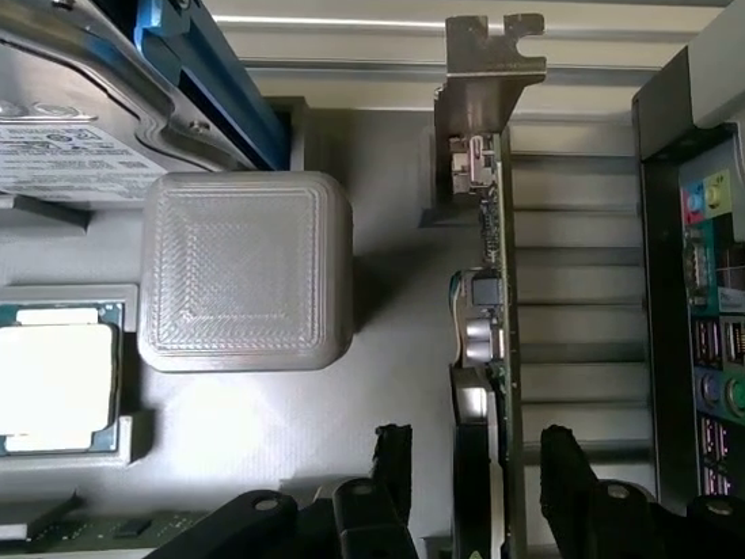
Which one's further back, the hard drive at column 68, row 113 or the processor at column 48, row 377? Reply in plain English.
Farther: the processor
Does the grey block at column 244, row 265 measure less than 4 centimeters from side to side? Write 1 for yes and 0 for no.
1
For this image, determine the depth of the grey holder tray at column 380, row 369. Reply in plain English.
Close to 21.0 centimeters.
